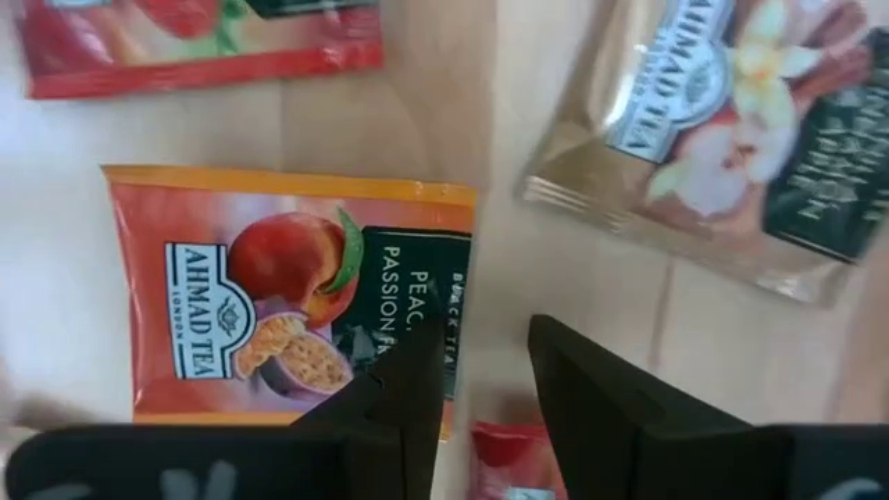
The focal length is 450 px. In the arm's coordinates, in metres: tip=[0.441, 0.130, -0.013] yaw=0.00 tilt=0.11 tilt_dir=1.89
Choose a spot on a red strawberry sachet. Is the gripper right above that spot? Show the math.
Red strawberry sachet: pixel (109, 47)
Spot straight below the gripper: (489, 329)
Error right in the picture: about -0.074 m
Error up in the picture: about 0.062 m
Picture right, in the arm's axes = (cos(yaw), sin(yaw)) = (cos(0.00), sin(0.00)) = (1.000, 0.000)
Picture up, in the arm's axes = (-sin(yaw), cos(yaw)) = (0.000, 1.000)
Move = error right * picture right + error up * picture up = -0.074 * (1.000, 0.000) + 0.062 * (0.000, 1.000) = (-0.074, 0.062) m
Goal = tip + move = (0.441, 0.130) + (-0.074, 0.062) = (0.367, 0.192) m
Distance to move = sqrt((-0.074)^2 + 0.062^2) = 0.097 m
Lined up (within 0.02 m)? 0.097 >= 0.02, so no
